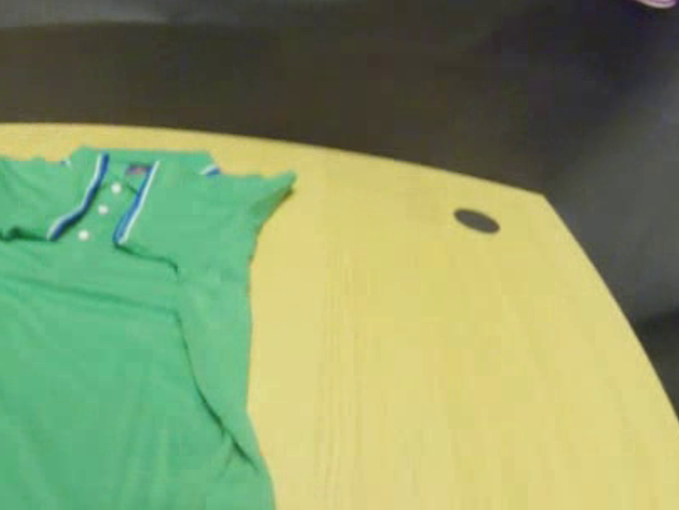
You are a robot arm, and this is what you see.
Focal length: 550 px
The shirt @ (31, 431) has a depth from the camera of 23.9cm.
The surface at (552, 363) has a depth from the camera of 40.7cm.
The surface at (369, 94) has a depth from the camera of 65.1cm.
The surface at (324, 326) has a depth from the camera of 38.1cm.
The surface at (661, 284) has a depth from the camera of 67.4cm.
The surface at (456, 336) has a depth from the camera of 40.6cm.
